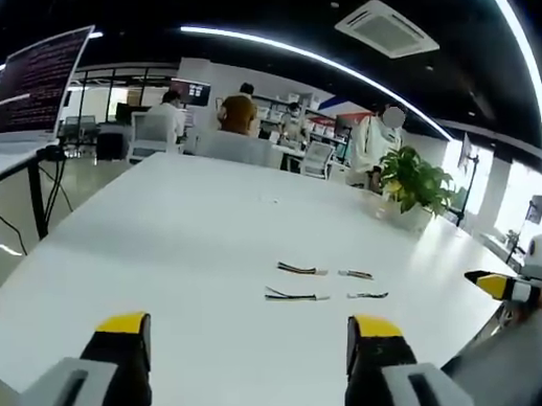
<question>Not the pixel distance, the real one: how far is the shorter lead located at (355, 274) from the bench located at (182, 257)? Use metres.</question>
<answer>Straight line: 0.312 metres.</answer>
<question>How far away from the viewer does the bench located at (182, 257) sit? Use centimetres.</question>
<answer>31.5 centimetres from the camera.</answer>
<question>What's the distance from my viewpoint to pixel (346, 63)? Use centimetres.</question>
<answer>It's roughly 355.4 centimetres from the lens.</answer>
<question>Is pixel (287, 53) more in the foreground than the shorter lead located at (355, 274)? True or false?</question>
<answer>False.</answer>
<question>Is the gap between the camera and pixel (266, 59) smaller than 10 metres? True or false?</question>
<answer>True.</answer>
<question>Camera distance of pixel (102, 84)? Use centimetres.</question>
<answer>Somewhere near 359.0 centimetres.</answer>
